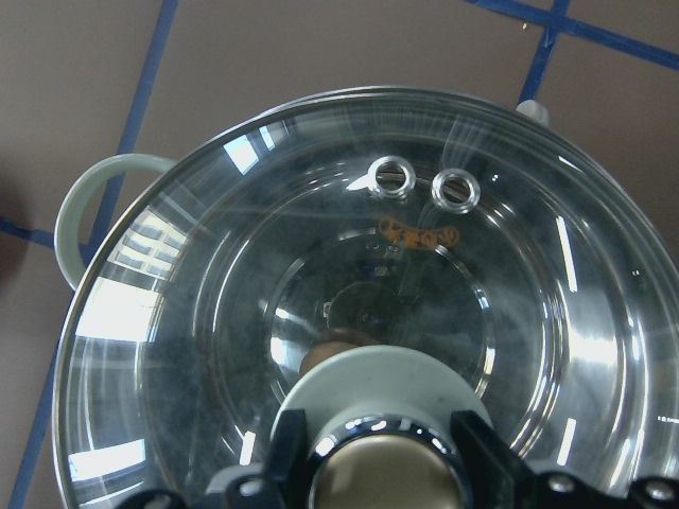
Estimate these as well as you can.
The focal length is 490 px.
Give the depth of the beige knob near (386,477) relative to the camera. Answer in a sentence. -> The beige knob near (386,477) has a depth from the camera of 4.8 inches.
Please report the distance between the lens and the spot at (434,265). Answer in a sentence. -> In this image, the depth of the spot at (434,265) is roughly 10.5 inches.
Determine whether the spot at (324,163) is positioned farther from the camera than the spot at (622,33). -> no
How far away from the viewer does the spot at (499,334) sit? Answer in a sentence. -> The picture puts the spot at (499,334) at a depth of 10.3 inches.
How far from the camera would you say the spot at (223,295) is? Answer in a sentence. -> Measured from the camera, the spot at (223,295) is 9.5 inches away.
Guess how far the spot at (656,398) is from the lens. Answer in a sentence. -> The picture puts the spot at (656,398) at a depth of 7.7 inches.
Say the depth of the spot at (39,74). Answer in a sentence. -> From the lens, the spot at (39,74) is about 12.8 inches away.
What distance separates the spot at (434,265) from the beige knob near (386,477)? Answer in a sentence. -> A straight line from the spot at (434,265) to the beige knob near (386,477) would be 6.2 inches long.
